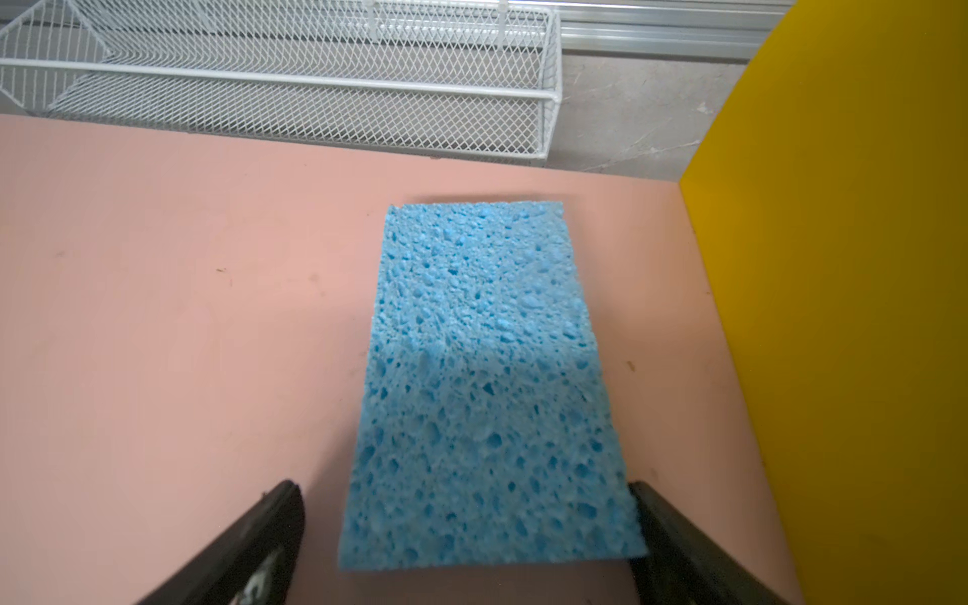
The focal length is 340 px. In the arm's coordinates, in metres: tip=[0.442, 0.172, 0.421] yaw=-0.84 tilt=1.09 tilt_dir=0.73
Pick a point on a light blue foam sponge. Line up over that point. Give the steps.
Light blue foam sponge: pixel (487, 387)
Where the gripper would land: (459, 495)
Error right in the image ≈ 0.007 m
Error up in the image ≈ 0.023 m
Image right, in the arm's axes = (cos(yaw), sin(yaw)) = (cos(-0.84), sin(-0.84)) = (0.667, -0.745)
Image up, in the arm's axes = (-sin(yaw), cos(yaw)) = (0.745, 0.667)
Move = error right × image right + error up × image up = 0.007 × (0.667, -0.745) + 0.023 × (0.745, 0.667) = (0.022, 0.010) m
Goal = tip + move = (0.442, 0.172) + (0.022, 0.010) = (0.464, 0.182) m
Distance to move = √(0.022² + 0.010²) = 0.024 m
Lined up already (within 0.02 m)? 0.024 ≥ 0.02, so no
